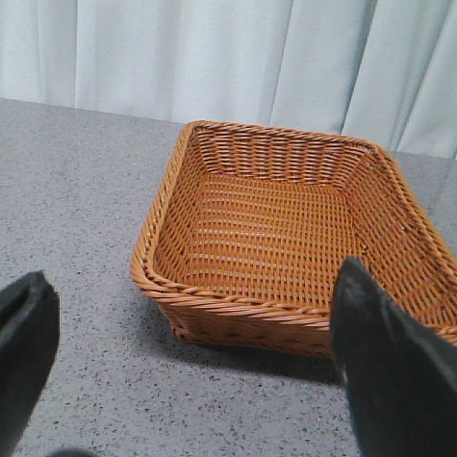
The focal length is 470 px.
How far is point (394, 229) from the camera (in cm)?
44.5
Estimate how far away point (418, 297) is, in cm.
37.3
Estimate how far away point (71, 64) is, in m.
0.738
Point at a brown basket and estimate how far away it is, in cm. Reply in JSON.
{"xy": [302, 236], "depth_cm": 48.4}
